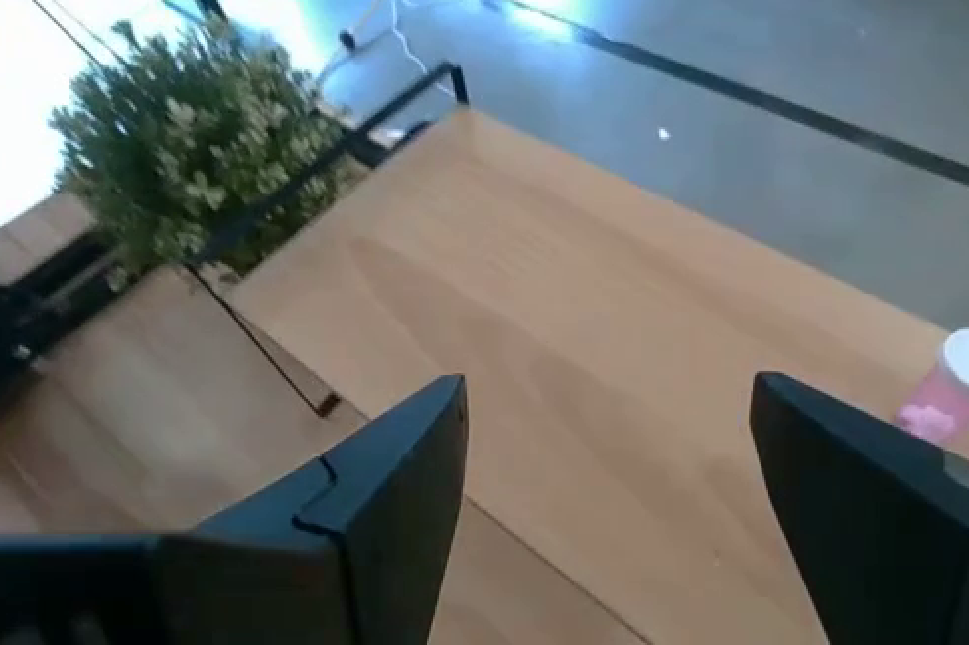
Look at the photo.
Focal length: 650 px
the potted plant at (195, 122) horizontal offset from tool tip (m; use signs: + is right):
-0.232
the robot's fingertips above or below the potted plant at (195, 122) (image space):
below
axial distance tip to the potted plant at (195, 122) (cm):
30.3
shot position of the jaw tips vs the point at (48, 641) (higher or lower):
higher
